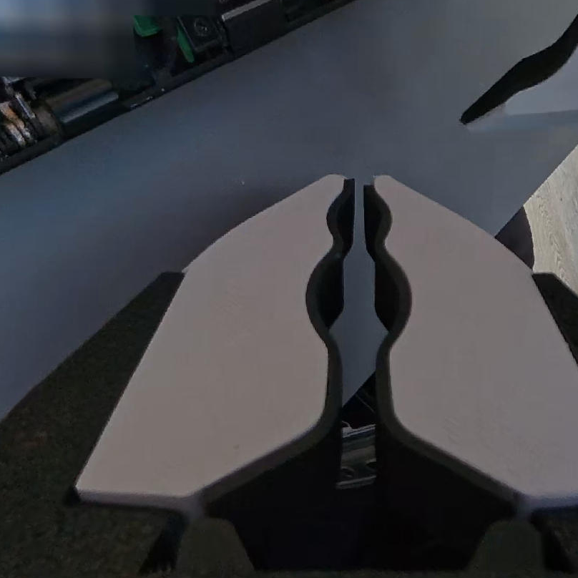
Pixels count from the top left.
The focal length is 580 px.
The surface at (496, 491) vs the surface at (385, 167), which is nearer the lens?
Checking the surface at (496, 491) against the surface at (385, 167), the one with less depth is the surface at (496, 491).
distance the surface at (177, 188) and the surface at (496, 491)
The distance of the surface at (177, 188) from the surface at (496, 491) is about 3.7 inches.
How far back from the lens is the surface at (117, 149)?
The z-distance from the camera to the surface at (117, 149) is 4.9 inches.
